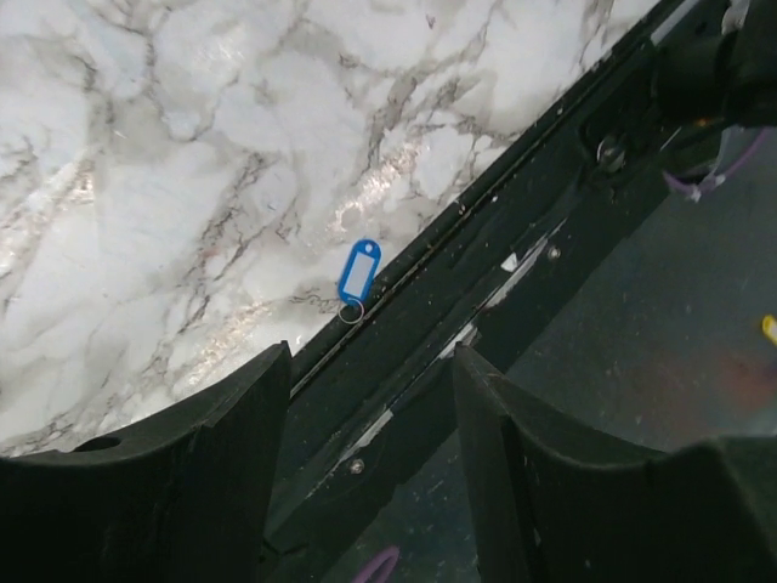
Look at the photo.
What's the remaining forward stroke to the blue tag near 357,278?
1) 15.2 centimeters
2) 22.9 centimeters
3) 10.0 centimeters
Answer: 1
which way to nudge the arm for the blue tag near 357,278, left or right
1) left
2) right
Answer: 1
